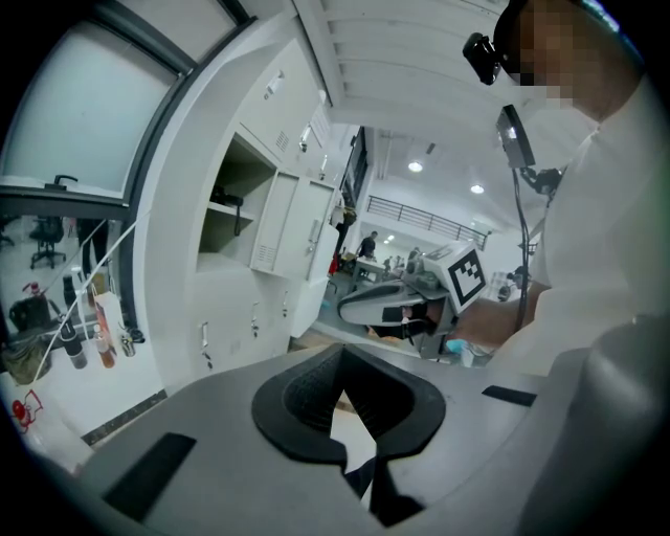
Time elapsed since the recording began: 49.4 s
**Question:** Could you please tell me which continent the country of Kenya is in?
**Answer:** Kenya is in Africa.

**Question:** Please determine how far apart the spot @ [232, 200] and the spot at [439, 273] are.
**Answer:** ~648 mm

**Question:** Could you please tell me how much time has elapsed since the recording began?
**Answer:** 49.4 seconds have elapsed since the recording began.

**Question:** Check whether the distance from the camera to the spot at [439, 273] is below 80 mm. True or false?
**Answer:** False.

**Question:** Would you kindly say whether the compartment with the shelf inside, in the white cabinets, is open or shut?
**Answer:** The compartment is open, so its inside can be seen.

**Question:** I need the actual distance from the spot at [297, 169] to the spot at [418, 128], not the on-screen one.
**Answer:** ~1656 mm

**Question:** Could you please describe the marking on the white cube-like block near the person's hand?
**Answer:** It has a black and white pattern of squares, like a printed tag.

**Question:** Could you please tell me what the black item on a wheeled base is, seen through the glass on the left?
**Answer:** An office chair

